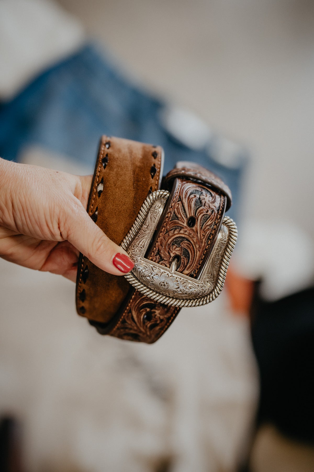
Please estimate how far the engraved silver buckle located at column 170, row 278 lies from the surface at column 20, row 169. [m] Around 0.123 m.
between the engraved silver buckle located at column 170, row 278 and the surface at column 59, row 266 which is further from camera The surface at column 59, row 266.
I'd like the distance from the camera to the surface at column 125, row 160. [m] Around 0.208 m.
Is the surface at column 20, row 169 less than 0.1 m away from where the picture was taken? No.
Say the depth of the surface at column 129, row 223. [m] Around 0.205 m.
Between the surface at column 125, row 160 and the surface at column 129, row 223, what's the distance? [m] Around 0.045 m.
